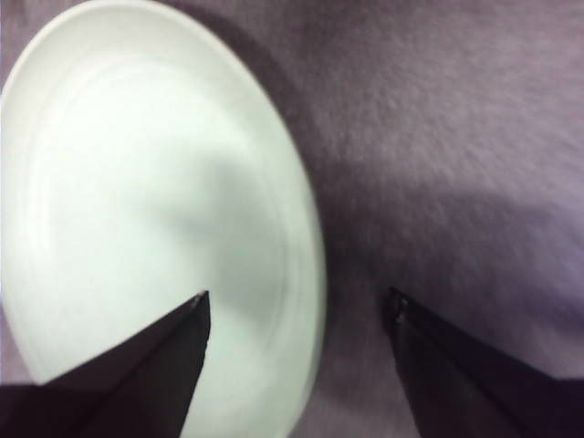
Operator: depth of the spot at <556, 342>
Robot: Around 11.5cm.
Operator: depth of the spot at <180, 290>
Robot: Around 17.7cm.
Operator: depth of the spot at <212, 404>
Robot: Around 17.9cm.
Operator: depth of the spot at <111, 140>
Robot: Around 18.7cm.
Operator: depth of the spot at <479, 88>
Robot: Around 11.6cm.
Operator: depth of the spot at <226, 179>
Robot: Around 15.5cm.
